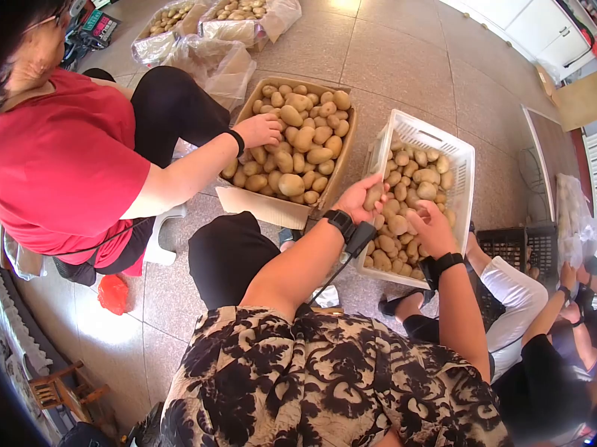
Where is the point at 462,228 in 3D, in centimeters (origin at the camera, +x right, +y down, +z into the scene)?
(47.8, 1.7, 55.1)

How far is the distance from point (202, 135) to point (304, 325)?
523mm

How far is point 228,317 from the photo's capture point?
25.6 centimetres

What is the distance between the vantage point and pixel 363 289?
0.795m

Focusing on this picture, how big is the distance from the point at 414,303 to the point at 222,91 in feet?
3.238

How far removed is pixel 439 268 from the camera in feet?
1.189

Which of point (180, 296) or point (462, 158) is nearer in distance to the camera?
point (462, 158)

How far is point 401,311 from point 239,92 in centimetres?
94.8

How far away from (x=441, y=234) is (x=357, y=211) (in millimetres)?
172

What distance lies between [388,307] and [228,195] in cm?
63.1

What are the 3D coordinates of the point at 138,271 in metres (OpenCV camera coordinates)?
(-0.501, 0.151, 0.578)

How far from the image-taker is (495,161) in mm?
866

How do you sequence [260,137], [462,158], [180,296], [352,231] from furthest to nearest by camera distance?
[180,296] > [462,158] > [260,137] > [352,231]

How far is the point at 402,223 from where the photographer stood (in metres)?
0.570

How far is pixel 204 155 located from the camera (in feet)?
1.383

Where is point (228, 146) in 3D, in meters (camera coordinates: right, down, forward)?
(-0.157, -0.169, 0.475)

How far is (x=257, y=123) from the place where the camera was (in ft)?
1.781

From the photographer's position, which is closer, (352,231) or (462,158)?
(352,231)

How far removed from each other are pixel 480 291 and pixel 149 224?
126.4cm

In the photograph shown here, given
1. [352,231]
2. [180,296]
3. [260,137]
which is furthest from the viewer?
[180,296]

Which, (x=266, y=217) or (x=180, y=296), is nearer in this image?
(x=266, y=217)

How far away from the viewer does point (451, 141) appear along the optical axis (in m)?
0.582

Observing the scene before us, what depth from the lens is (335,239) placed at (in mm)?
421
